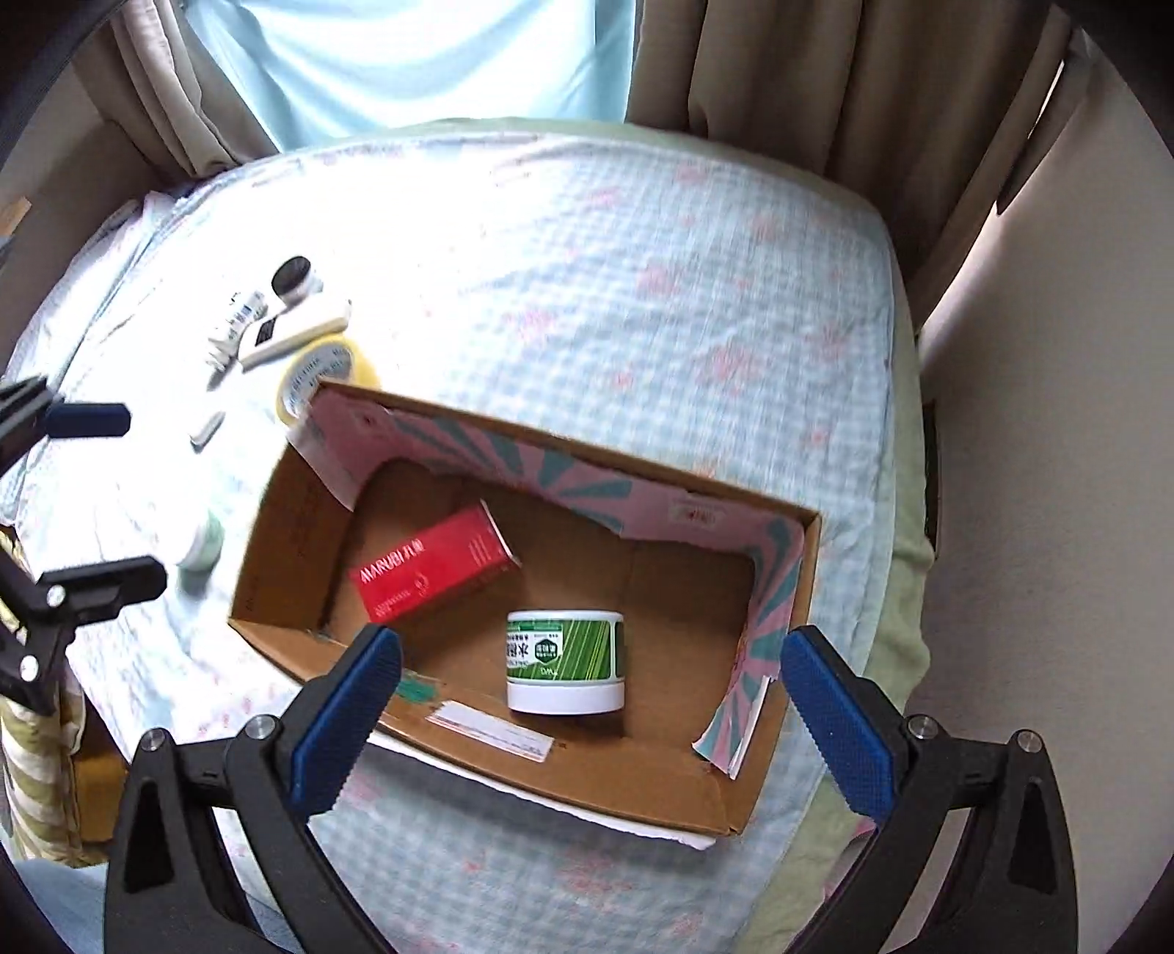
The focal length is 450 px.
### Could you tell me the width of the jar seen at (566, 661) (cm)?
6.6 cm.

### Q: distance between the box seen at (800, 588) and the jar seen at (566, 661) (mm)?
124 mm.

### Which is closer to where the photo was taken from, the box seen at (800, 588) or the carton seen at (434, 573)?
The box.

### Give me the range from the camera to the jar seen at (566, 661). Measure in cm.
22.5 cm.

